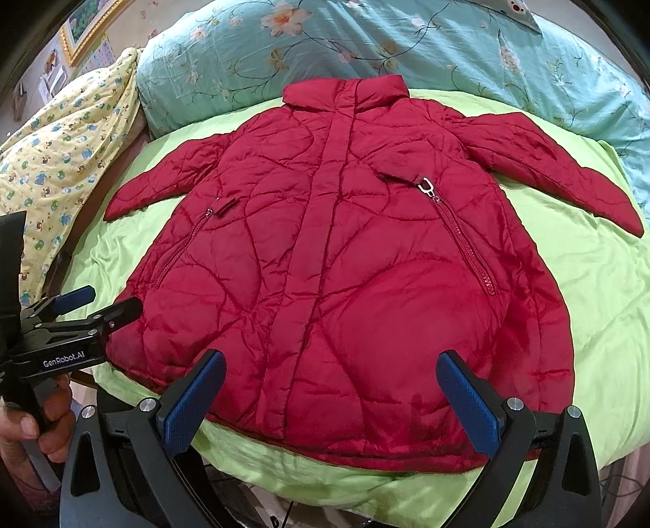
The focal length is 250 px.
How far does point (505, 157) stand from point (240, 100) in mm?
653

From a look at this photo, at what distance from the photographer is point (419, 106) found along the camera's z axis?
38.4cm

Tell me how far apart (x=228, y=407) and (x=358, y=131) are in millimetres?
450

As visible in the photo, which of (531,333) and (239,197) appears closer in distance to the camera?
(531,333)

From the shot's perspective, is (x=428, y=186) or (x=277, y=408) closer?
(x=277, y=408)

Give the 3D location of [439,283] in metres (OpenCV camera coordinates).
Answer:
(0.090, 0.005, 0.192)

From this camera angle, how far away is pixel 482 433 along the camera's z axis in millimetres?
62

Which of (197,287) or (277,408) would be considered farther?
(197,287)

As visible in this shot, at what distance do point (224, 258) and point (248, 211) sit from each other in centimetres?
7.5

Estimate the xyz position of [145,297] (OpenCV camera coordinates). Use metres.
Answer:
(-0.242, 0.026, 0.264)

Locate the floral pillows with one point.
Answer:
[365, 45]

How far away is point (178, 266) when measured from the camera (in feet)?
0.96

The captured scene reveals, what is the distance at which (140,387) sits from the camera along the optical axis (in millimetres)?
233

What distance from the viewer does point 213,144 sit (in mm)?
403

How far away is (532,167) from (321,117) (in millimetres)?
390

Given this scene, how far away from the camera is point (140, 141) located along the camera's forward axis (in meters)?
0.61

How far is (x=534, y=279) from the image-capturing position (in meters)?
0.15

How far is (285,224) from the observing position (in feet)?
0.97
